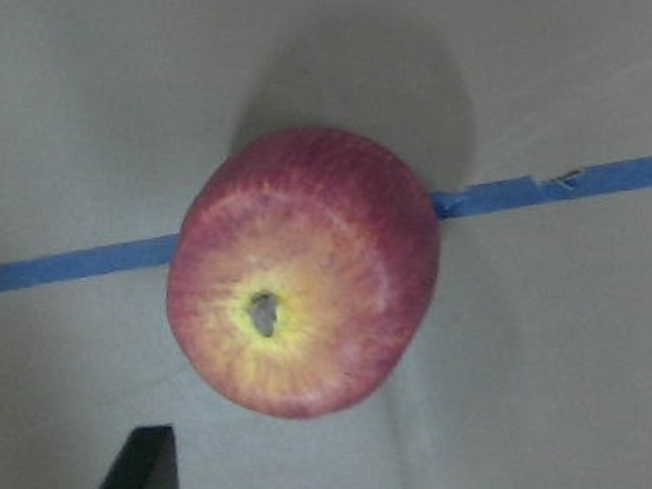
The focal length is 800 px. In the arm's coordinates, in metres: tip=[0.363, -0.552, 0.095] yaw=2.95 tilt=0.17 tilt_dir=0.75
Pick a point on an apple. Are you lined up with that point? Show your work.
Apple: pixel (306, 262)
Spot straight below the gripper: (423, 335)
Error right in the image ≈ -0.029 m
Error up in the image ≈ 0.022 m
Image right, in the arm's axes = (cos(yaw), sin(yaw)) = (cos(2.95), sin(2.95)) = (-0.982, 0.190)
Image up, in the arm's axes = (-sin(yaw), cos(yaw)) = (-0.190, -0.982)
Move = error right · image right + error up · image up = -0.029 · (-0.982, 0.190) + 0.022 · (-0.190, -0.982) = (0.024, -0.027) m
New position = tip + move = (0.363, -0.552) + (0.024, -0.027) = (0.387, -0.579) m
Length of the move = √(0.024² + (-0.027)²) = 0.036 m
Lined up (within 0.02 m)? 0.036 ≥ 0.02, so no
